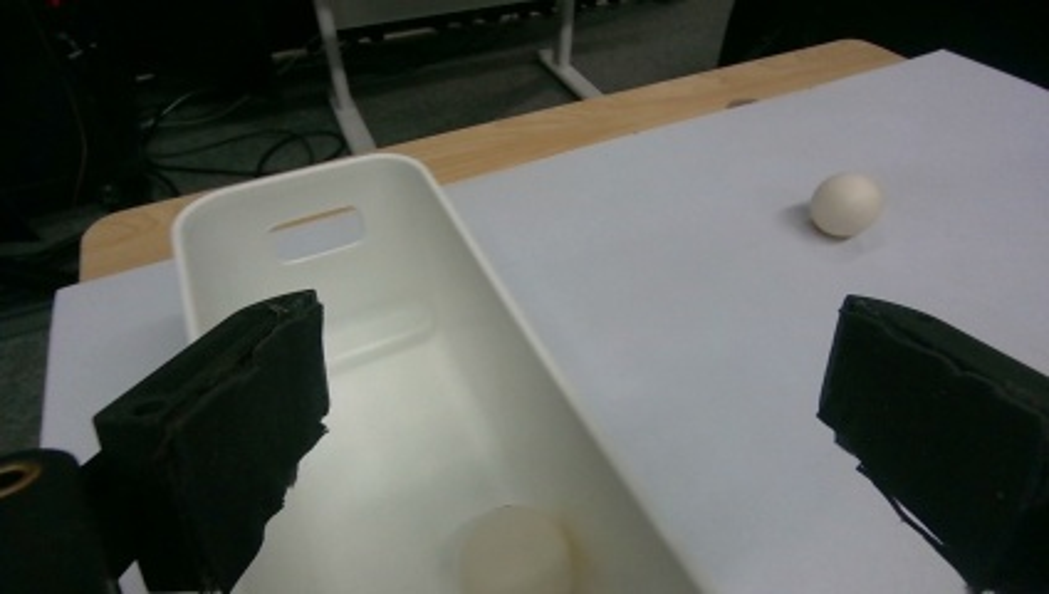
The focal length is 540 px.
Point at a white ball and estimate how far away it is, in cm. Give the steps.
Pixel: (847, 201)
Opposite edges: (823, 183), (867, 226)
Size in the image = √((867 − 823)² + (226 − 183)²) = 62 px
Real size ≈ 3.8 cm
Depth = focal length × real size ÷ size in the image = 540 × 3.8 ÷ 62 = 33.1 cm
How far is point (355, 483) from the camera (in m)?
0.231
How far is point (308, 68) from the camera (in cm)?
192.5
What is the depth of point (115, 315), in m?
0.293
